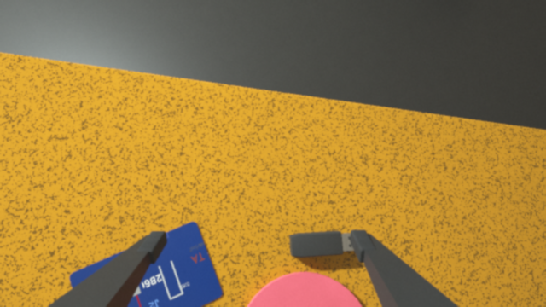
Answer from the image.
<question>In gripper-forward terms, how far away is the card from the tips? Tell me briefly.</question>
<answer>0.036 m.</answer>
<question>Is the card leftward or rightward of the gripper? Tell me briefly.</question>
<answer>My answer: left.</answer>
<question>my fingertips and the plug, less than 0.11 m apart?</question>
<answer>yes</answer>
